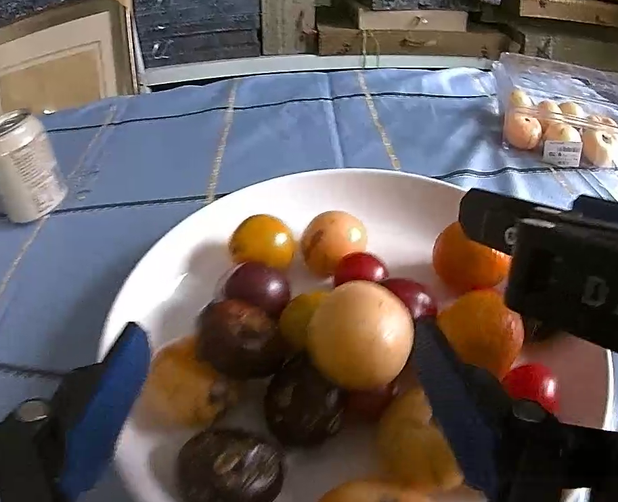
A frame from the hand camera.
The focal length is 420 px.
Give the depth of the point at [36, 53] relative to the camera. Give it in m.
Somewhere near 0.958 metres.
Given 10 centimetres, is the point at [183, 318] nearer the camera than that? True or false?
false
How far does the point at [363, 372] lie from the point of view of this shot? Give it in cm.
Somewhere near 15.3 centimetres.
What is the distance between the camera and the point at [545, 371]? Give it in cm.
It's roughly 16.5 centimetres from the lens.
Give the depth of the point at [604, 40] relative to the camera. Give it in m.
It's 1.011 metres away.
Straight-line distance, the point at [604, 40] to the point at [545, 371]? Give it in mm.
That's roughly 1445 millimetres.
